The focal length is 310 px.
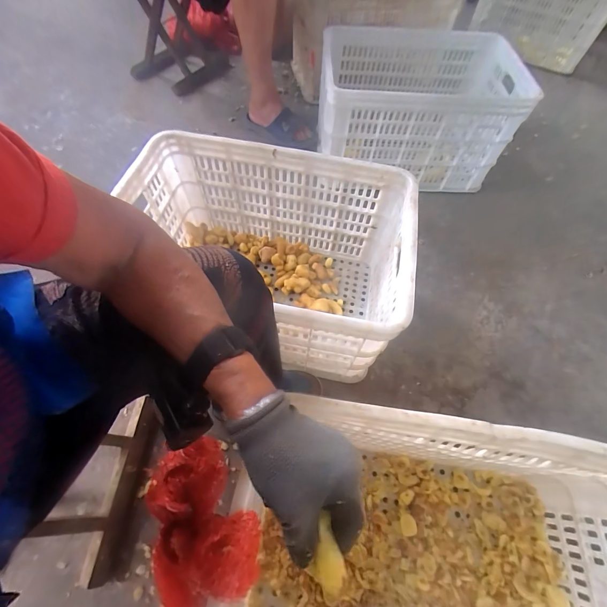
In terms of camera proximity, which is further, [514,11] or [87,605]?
[514,11]

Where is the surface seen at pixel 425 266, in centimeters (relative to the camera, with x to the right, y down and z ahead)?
(32.8, -9.8, 83.4)

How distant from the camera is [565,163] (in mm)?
1059

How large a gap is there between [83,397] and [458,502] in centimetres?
61.9

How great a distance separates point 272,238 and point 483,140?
0.627 m

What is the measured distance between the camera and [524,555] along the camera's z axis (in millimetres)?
512

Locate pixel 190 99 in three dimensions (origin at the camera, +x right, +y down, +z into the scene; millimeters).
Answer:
(-449, -814, 1239)

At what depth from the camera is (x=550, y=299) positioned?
802 mm

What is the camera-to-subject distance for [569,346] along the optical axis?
29.17 inches

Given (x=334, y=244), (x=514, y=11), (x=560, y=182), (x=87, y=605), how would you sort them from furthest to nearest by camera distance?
(x=514, y=11) → (x=560, y=182) → (x=334, y=244) → (x=87, y=605)

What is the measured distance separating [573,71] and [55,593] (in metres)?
2.479

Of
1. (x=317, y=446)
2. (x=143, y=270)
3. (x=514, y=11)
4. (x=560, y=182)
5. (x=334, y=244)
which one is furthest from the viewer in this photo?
(x=514, y=11)

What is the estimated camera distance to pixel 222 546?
11.83 inches

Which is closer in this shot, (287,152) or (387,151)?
(287,152)

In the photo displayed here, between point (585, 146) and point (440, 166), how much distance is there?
652 millimetres

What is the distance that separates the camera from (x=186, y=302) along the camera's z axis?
0.815ft

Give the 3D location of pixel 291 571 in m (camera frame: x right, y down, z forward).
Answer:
(-0.019, 0.438, 0.507)

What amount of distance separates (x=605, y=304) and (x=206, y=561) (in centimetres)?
104.1

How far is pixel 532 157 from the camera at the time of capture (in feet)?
3.582

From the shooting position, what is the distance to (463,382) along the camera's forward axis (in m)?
0.684

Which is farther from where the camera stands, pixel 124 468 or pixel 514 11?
pixel 514 11

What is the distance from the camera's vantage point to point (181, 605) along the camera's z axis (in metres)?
0.405

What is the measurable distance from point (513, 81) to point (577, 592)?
1.113 meters
